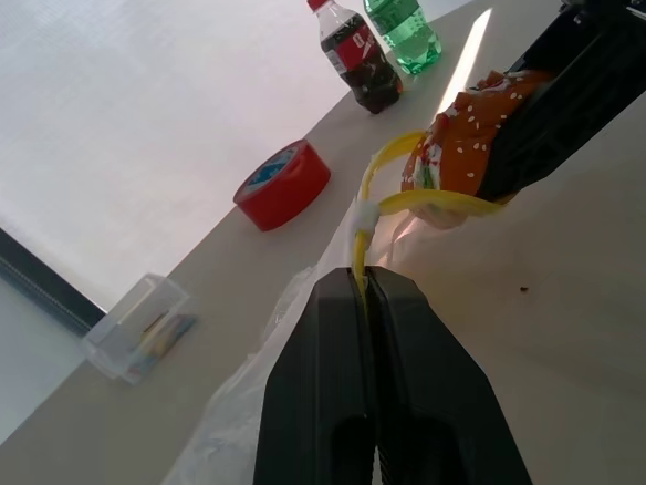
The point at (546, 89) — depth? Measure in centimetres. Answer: 16.0 cm
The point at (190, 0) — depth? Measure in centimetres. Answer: 79.8 cm
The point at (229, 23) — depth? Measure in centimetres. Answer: 84.0 cm
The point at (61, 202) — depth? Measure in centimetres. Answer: 74.4 cm
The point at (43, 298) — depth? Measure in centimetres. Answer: 76.2 cm
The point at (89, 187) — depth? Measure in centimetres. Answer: 76.3 cm
